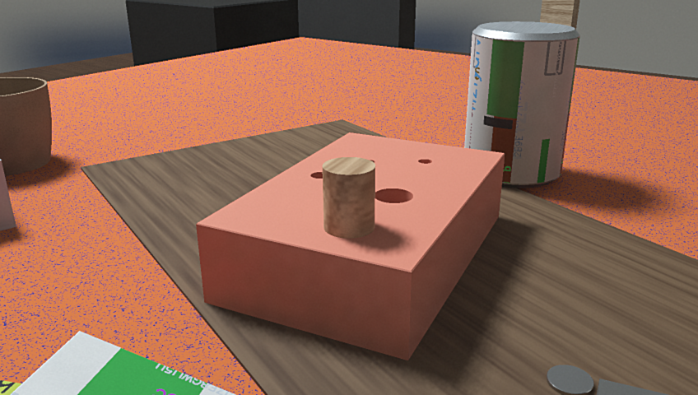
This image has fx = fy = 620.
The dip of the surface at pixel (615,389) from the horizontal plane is 0 deg.
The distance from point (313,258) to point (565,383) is 4.5 inches.
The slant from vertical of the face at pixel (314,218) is 90 deg.
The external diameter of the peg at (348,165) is 0.9 inches.
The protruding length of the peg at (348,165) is 1.2 inches.
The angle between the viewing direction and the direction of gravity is 68 deg.
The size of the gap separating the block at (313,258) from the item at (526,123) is 2.0 inches.
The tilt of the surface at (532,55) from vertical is 0 deg.
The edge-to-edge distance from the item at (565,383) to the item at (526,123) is 8.1 inches.
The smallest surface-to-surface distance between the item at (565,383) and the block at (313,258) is 2.2 inches.
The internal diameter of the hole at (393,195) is 0.8 inches.
